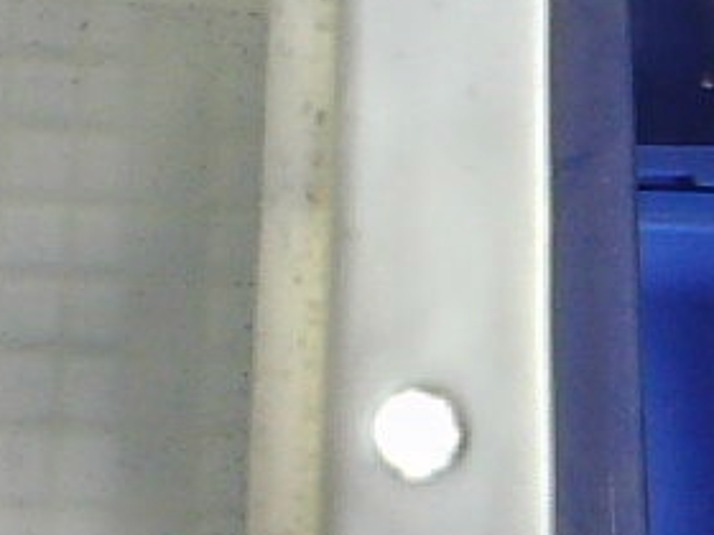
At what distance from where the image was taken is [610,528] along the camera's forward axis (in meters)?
0.31

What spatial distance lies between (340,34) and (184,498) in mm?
232

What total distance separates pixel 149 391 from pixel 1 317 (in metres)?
0.04

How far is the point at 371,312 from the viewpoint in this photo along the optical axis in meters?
0.09

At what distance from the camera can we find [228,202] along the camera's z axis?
32.8 cm

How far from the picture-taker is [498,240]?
0.301 ft

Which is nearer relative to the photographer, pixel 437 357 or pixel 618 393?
pixel 437 357

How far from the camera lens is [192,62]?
0.29 metres

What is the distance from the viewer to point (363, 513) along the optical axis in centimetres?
8.8

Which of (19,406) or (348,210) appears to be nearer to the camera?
(348,210)

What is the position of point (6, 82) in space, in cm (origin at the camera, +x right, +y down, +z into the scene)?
(-8.2, -4.3, 29.7)

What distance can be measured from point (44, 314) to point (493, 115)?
0.21 meters

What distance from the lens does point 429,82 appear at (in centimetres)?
9.6

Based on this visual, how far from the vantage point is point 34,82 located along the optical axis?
0.30m

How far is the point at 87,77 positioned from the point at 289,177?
8.09 inches

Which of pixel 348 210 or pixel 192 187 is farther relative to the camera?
pixel 192 187

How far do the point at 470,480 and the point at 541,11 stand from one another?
0.04 meters

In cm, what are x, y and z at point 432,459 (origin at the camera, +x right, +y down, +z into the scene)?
(0.5, 1.4, 8.8)

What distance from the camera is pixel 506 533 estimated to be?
8.7cm

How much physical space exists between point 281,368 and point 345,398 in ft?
0.03

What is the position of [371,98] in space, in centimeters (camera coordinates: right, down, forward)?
(0.1, -1.3, 9.6)
